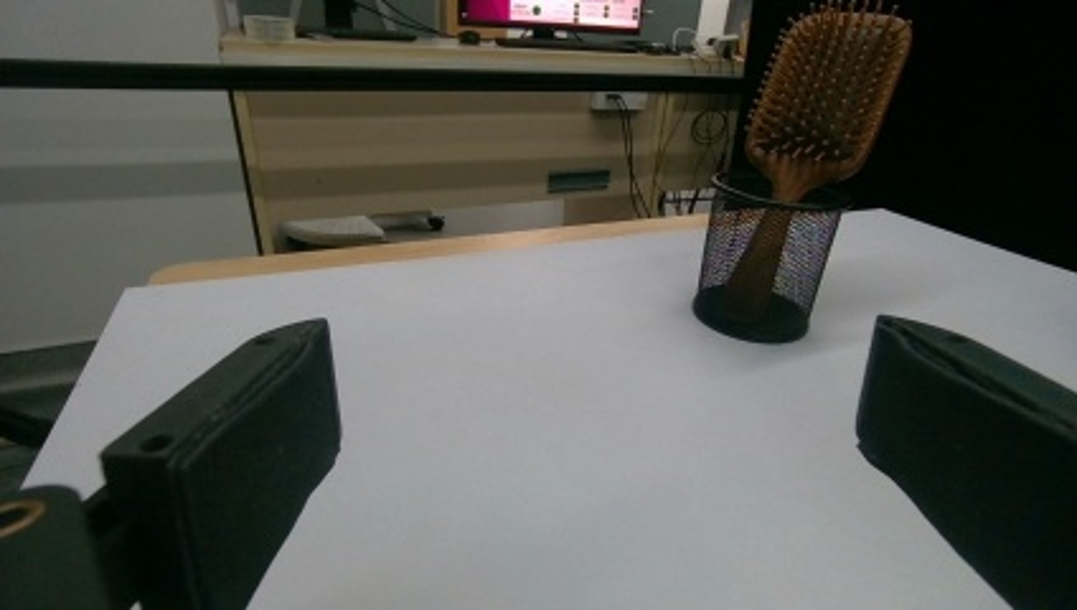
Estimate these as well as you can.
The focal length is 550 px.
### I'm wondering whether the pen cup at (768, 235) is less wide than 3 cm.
no

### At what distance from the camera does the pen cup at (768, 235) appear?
Close to 34.4 cm.

